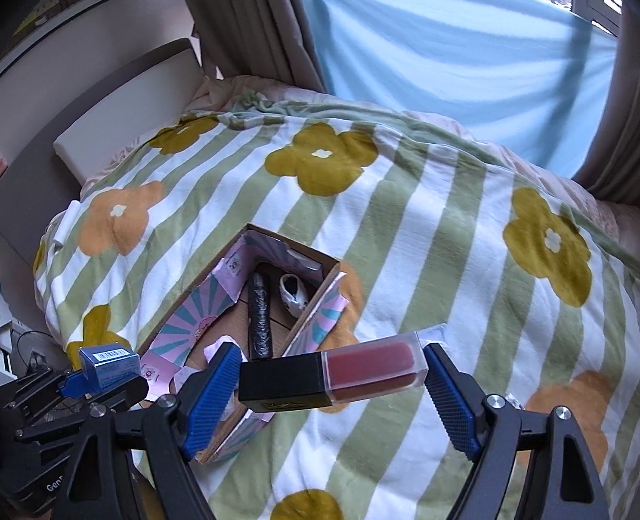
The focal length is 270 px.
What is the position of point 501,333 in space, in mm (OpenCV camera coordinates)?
(299, 117, 345)

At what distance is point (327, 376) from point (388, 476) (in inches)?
12.50

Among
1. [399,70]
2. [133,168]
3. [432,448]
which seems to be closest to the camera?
[432,448]

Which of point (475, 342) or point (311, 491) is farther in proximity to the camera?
point (475, 342)

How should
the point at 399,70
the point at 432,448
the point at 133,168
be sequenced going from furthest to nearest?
the point at 399,70, the point at 133,168, the point at 432,448

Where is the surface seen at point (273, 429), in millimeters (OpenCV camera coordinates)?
(-68, 237, 310)

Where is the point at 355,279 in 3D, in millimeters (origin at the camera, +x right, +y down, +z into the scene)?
(60, 32, 440)

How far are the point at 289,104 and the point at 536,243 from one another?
0.816 m

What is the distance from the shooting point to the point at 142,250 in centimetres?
49.2

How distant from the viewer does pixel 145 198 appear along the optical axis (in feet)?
1.860

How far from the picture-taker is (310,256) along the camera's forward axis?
0.379 m

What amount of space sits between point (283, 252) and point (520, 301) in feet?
1.347

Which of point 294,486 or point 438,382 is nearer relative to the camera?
point 438,382

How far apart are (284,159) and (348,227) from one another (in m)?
0.248

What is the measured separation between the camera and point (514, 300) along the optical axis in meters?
0.355

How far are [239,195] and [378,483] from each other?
1.962ft

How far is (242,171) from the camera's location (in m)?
0.590

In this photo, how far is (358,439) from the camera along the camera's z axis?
303 mm

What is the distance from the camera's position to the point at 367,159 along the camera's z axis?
58.1 centimetres

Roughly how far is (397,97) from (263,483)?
1.173 metres

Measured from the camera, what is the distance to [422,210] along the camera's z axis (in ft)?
1.501

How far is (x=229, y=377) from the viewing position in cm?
9.7

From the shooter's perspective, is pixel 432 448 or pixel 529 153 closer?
pixel 432 448
